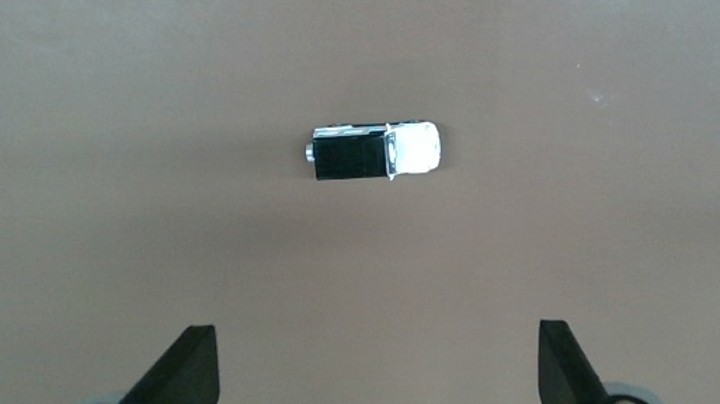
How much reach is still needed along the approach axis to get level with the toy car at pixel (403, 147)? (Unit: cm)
39.6cm
